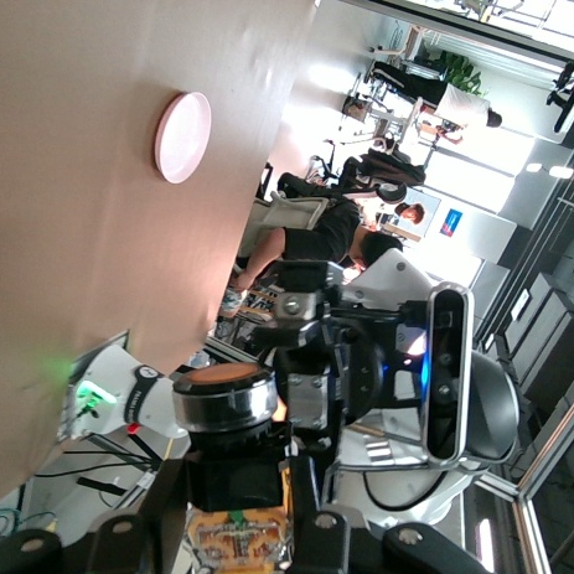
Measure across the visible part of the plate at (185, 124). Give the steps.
Actual size ≈ 18.4 cm
Opposite edges: (171, 182), (193, 92)
Apparent size = sqrt((193 - 171)^2 + (182 - 92)^2) = 93 px
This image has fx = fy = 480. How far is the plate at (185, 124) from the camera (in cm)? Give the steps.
Depth = focal length * actual size / apparent size = 480 * 18.4 / 93 = 95.0 cm
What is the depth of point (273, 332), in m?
0.284
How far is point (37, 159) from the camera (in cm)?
65.7
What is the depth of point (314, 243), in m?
2.132
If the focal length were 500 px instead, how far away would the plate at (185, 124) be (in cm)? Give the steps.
Depth = focal length * actual size / apparent size = 500 * 18.4 / 93 = 98.9 cm
